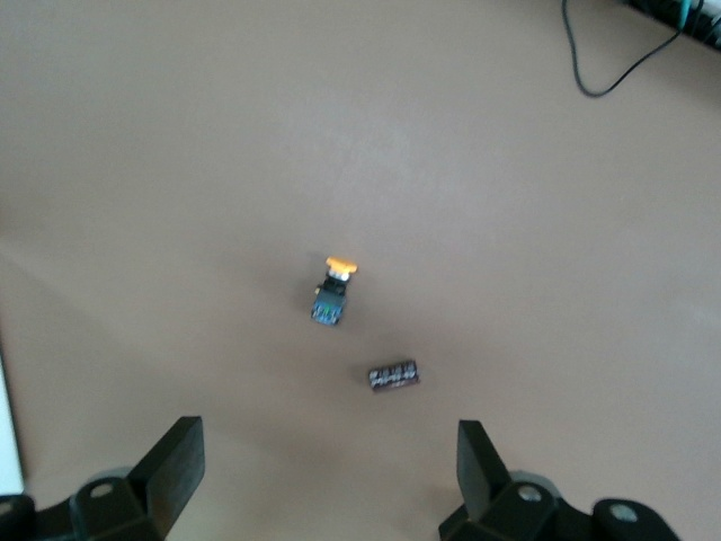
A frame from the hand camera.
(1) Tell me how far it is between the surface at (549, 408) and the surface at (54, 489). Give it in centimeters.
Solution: approximately 69.3 cm
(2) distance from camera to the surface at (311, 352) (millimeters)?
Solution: approximately 573 mm
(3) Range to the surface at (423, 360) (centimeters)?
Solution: approximately 57.0 cm
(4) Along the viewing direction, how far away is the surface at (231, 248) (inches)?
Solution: approximately 22.0 in
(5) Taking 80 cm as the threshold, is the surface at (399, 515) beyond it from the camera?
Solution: no
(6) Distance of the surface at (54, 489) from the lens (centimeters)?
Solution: approximately 60.8 cm
